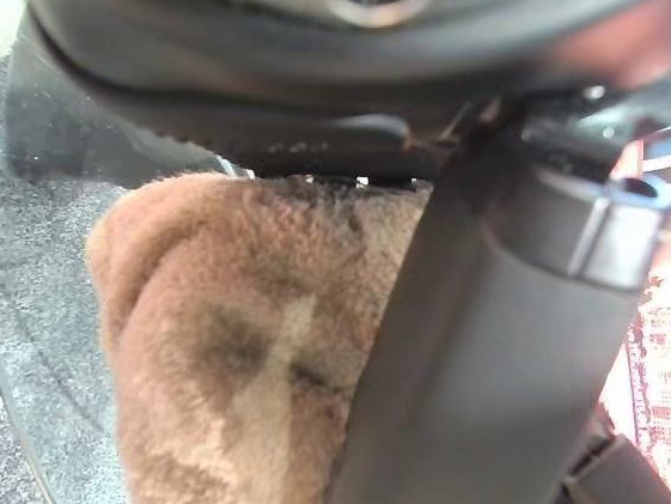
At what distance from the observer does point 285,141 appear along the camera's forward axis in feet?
0.24

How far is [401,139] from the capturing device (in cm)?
6.6

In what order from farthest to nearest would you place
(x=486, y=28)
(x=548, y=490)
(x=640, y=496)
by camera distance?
1. (x=640, y=496)
2. (x=548, y=490)
3. (x=486, y=28)

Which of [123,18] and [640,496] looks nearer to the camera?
[123,18]

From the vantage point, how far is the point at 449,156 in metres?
0.07

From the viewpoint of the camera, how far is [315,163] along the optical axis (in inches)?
3.31

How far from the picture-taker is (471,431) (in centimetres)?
6.7

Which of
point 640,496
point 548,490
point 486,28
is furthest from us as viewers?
point 640,496

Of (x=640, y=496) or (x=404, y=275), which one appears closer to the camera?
(x=404, y=275)

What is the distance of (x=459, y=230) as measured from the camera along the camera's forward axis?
0.06 meters

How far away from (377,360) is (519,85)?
59 millimetres

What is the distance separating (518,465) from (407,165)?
2.55 inches

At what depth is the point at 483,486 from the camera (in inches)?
2.67

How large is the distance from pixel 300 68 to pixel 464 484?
80mm

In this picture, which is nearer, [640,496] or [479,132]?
[479,132]

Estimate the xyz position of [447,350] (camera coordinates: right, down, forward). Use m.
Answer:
(0.021, 0.019, 0.067)

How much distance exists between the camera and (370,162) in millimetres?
80

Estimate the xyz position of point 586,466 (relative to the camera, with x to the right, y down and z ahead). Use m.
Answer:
(0.106, 0.090, 0.143)

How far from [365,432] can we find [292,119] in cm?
6.8

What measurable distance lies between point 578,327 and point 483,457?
3.1 cm

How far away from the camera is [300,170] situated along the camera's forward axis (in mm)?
84

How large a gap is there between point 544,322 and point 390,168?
0.05 m

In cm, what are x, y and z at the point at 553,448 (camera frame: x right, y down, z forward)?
(4.2, 3.8, 6.6)
